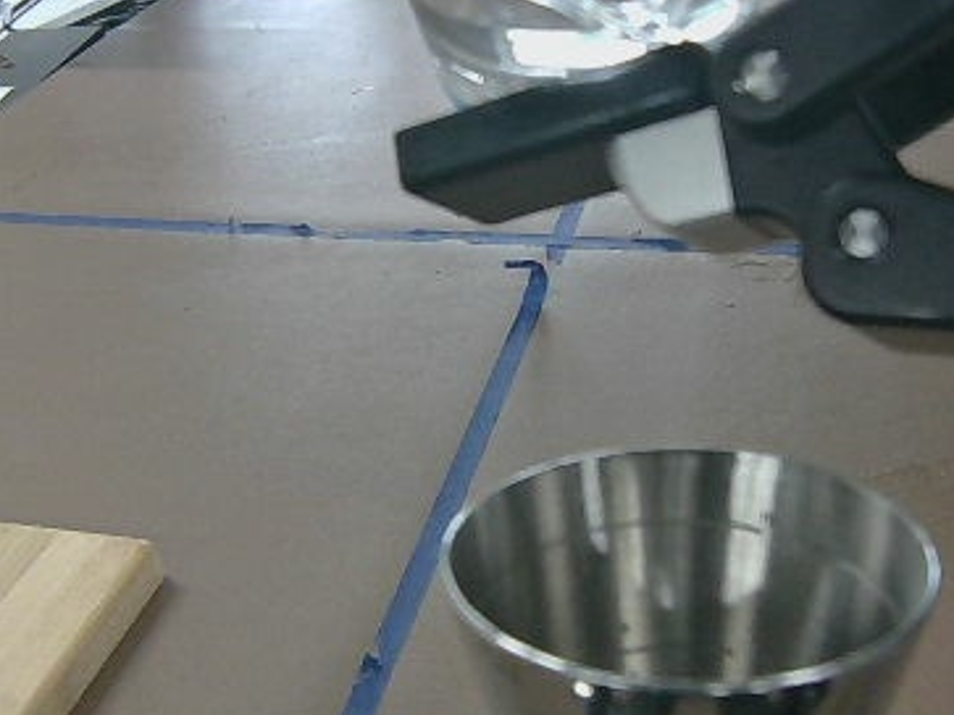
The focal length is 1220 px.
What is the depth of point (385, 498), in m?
0.449
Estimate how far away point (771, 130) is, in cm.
12.2
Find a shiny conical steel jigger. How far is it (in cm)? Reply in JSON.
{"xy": [692, 621], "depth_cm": 19.9}
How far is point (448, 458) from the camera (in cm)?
46.6
